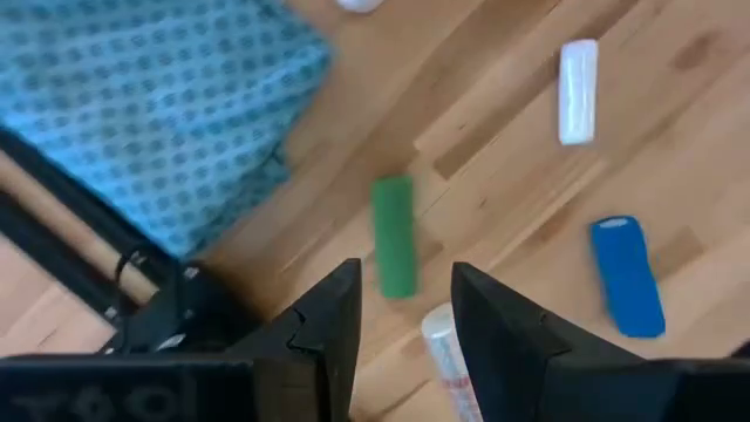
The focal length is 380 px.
### Is the green woven roll located at (391, 189) small enough across to fit a 20mm opening? Format: JSON
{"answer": false}

### Would a 16mm slot accommodate the white tube located at (579, 53) widthwise? Format: JSON
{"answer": false}

### What's the biggest dimension of the green woven roll located at (391, 189)? Answer in millimeters. Roughly is fine. Format: JSON
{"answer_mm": 103}

### How long is the white tube located at (579, 53) please? Answer in millimeters. Roughly is fine. Format: JSON
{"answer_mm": 80}

